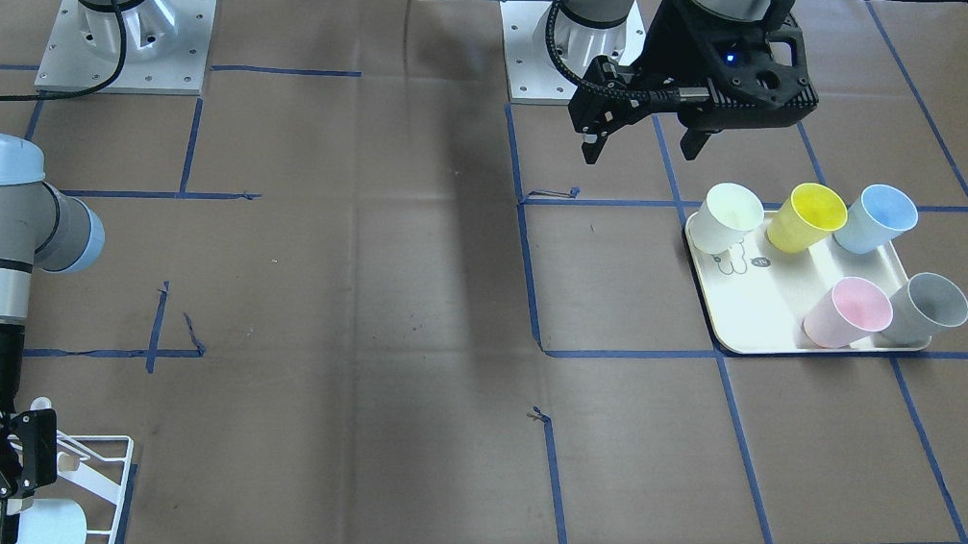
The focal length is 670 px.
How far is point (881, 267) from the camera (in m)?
0.95
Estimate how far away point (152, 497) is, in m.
0.76
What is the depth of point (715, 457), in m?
0.81
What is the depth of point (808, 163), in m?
1.04
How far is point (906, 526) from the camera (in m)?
0.78
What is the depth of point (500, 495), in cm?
77.5
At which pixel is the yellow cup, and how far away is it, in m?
(810, 213), 0.937 m
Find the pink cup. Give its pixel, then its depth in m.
(856, 309), 0.873 m
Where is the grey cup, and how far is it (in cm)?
(927, 304), 88.0 cm
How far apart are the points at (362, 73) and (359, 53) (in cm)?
4.3
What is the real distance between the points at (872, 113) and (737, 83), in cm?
89.4
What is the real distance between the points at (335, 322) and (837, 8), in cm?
109.4
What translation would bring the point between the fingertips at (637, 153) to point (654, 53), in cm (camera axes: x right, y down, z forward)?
-2.6, -5.6, -11.1
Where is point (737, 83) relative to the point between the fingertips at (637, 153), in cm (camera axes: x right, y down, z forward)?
0.0, -1.6, -18.1
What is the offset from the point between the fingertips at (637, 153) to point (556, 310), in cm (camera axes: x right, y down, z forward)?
-0.6, 16.6, 30.1
